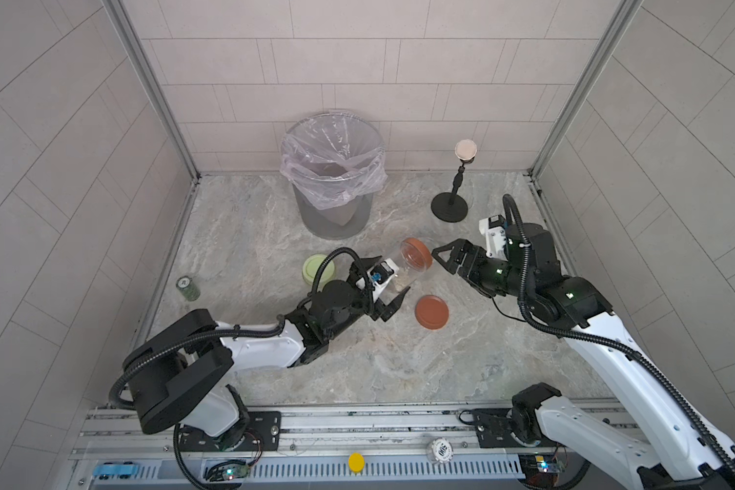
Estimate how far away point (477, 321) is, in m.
0.899
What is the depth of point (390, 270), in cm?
67.0
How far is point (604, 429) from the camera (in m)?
0.542
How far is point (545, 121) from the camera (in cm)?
110.7
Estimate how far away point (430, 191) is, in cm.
118.5
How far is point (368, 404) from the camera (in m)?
0.793
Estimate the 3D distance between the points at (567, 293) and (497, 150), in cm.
78.2
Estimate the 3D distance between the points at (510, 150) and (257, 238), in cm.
86.9
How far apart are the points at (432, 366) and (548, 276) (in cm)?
39.9
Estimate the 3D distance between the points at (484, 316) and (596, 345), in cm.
45.3
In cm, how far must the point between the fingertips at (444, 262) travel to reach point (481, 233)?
9.8
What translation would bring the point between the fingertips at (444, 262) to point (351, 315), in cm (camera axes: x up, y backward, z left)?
-9.1, 6.2, 19.3
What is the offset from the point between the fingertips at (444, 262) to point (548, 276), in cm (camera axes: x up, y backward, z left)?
1.0, 19.2, -11.1
